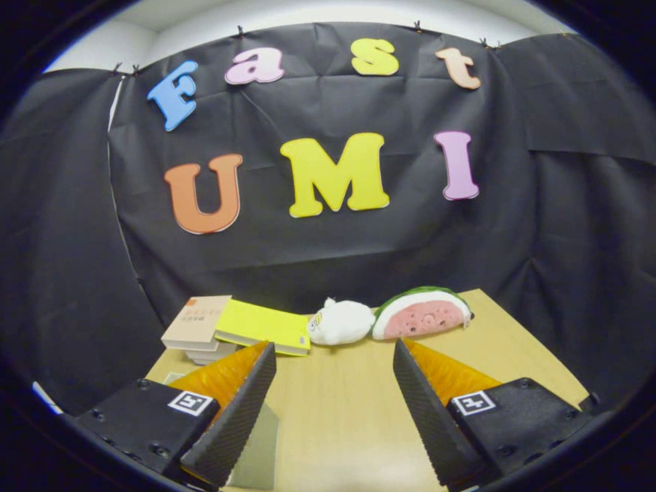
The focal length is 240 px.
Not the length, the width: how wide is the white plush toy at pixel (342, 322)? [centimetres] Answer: Approximately 17.2 centimetres
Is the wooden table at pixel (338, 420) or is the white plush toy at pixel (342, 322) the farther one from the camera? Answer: The white plush toy
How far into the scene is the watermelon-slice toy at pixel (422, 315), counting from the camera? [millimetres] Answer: Approximately 571 millimetres
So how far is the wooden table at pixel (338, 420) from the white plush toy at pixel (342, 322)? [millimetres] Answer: Approximately 297 millimetres
